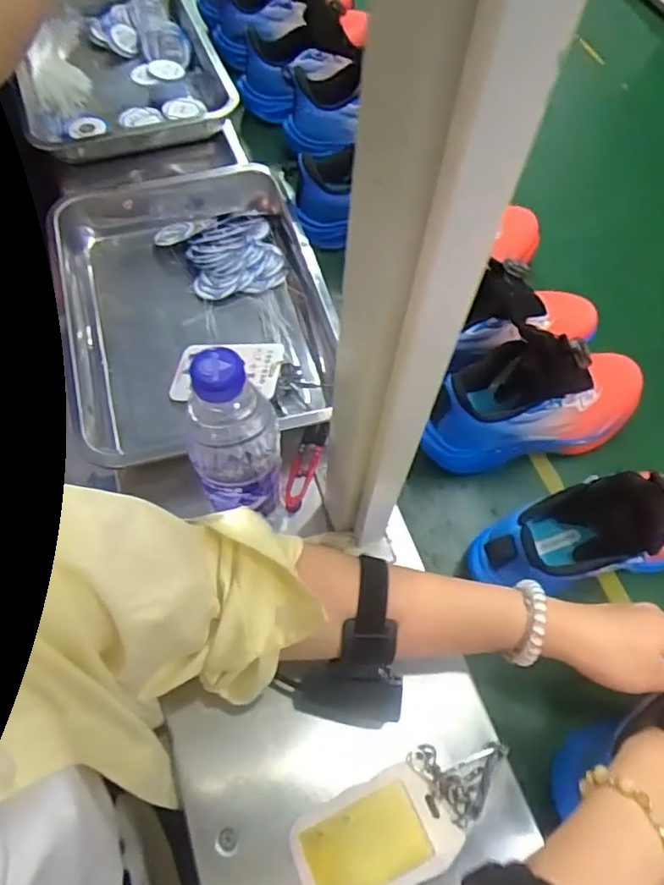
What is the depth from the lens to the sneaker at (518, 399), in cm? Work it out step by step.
Opposite edges: (424, 428), (643, 386)
Physical size parallel to the image plane: about 21.1 cm
Apparent size = sqrt((643 - 424)^2 + (428 - 386)^2) = 223 px
Focal length: about 590 px
Distance from the camera = focal length * physical size / apparent size = 590 * 21.1 / 223 = 55.8 cm
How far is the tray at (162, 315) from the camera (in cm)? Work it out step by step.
Opposite edges: (130, 184), (182, 456)
Physical size parallel to the image plane: about 28.7 cm
Apparent size = sqrt((182 - 130)^2 + (456 - 184)^2) = 277 px
Distance from the camera = focal length * physical size / apparent size = 590 * 28.7 / 277 = 61.1 cm
